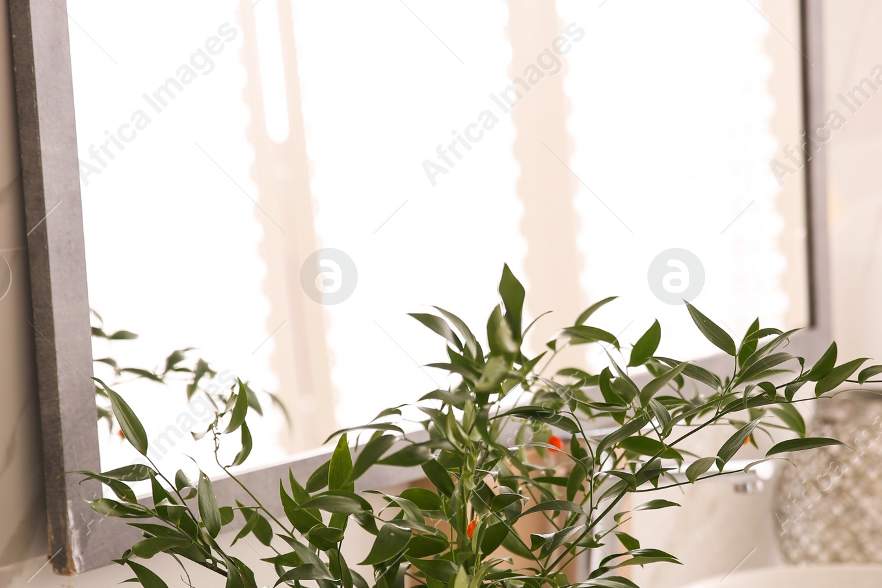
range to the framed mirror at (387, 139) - 205 cm
